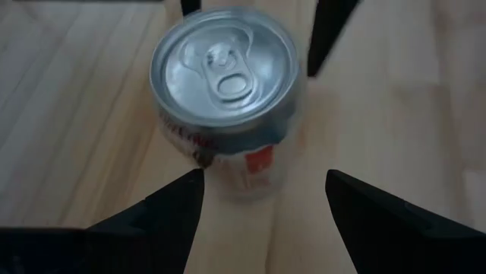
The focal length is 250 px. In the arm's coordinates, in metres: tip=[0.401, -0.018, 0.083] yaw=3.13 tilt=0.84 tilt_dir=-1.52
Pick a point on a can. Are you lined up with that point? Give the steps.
Can: pixel (224, 91)
Spot straight below the gripper: (266, 216)
Error right in the image ≈ -0.015 m
Error up in the image ≈ 0.025 m
Image right, in the arm's axes = (cos(yaw), sin(yaw)) = (cos(3.13), sin(3.13)) = (-1.000, 0.012)
Image up, in the arm's axes = (-sin(yaw), cos(yaw)) = (-0.012, -1.000)
Move = error right × image right + error up × image up = -0.015 × (-1.000, 0.012) + 0.025 × (-0.012, -1.000) = (0.015, -0.025) m
New position = tip + move = (0.401, -0.018) + (0.015, -0.025) = (0.416, -0.043) m
Length of the move = √(0.015² + (-0.025)²) = 0.029 m
Lined up (within 0.02 m)? 0.029 ≥ 0.02, so no
